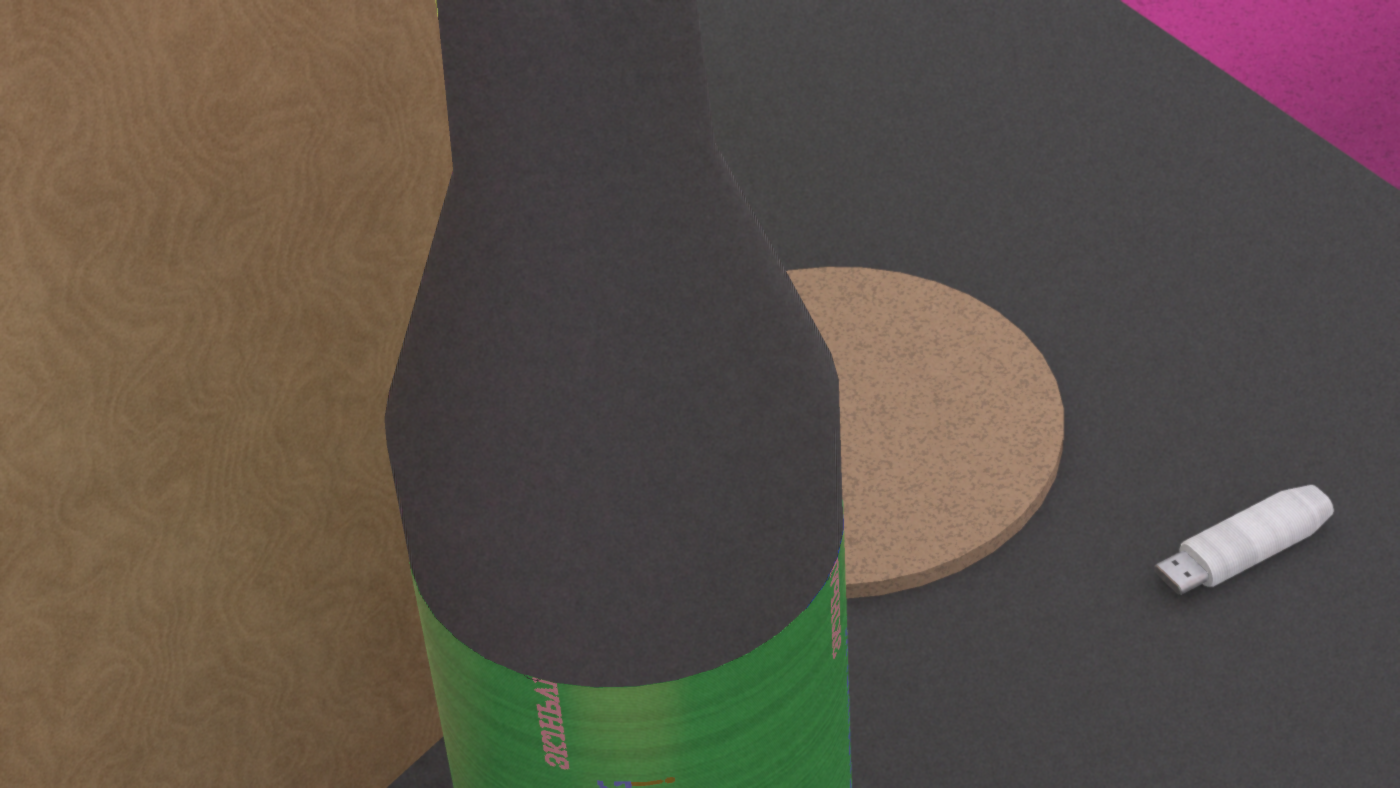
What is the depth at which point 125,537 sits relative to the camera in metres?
0.383

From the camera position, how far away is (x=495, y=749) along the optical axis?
1.149ft

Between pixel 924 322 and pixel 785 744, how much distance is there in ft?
0.683

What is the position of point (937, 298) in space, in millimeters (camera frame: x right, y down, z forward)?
(51, -21, 552)

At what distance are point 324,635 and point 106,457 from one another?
0.072 m

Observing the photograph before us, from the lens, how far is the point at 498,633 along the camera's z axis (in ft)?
1.085

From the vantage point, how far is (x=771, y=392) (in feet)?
1.043

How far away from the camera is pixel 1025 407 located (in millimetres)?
526

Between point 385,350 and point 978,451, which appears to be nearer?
point 385,350

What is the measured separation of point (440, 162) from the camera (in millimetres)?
406

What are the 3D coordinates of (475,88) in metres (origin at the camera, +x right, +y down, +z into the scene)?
(-0.025, -0.035, 0.290)

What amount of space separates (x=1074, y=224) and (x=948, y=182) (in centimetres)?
3.2

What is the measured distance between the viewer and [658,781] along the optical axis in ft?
1.131

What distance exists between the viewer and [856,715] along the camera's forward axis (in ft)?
1.555

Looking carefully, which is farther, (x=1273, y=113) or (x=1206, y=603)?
(x=1273, y=113)
